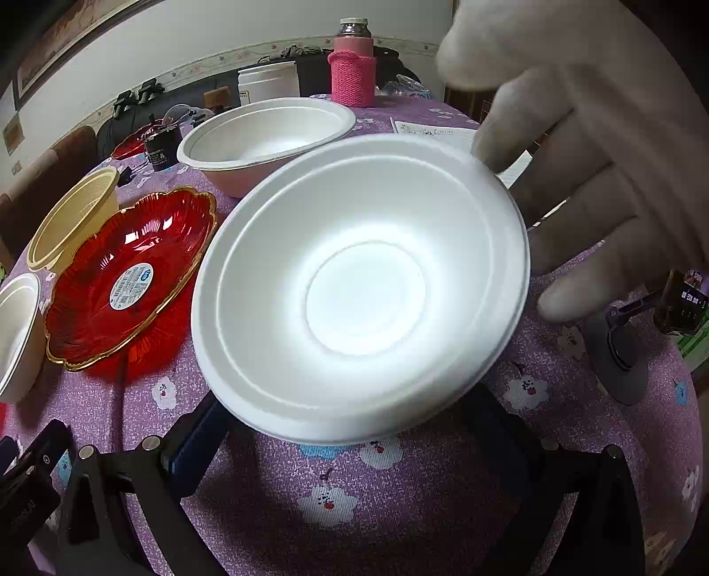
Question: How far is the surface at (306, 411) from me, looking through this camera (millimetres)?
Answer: 76 mm.

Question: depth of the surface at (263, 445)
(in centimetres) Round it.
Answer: 11 cm.

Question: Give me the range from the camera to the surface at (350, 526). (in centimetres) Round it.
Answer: 9 cm.

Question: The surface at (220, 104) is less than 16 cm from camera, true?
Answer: No.

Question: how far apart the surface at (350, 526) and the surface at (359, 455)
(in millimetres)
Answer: 33 mm.

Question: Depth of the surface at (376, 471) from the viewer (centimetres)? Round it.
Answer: 10 cm.

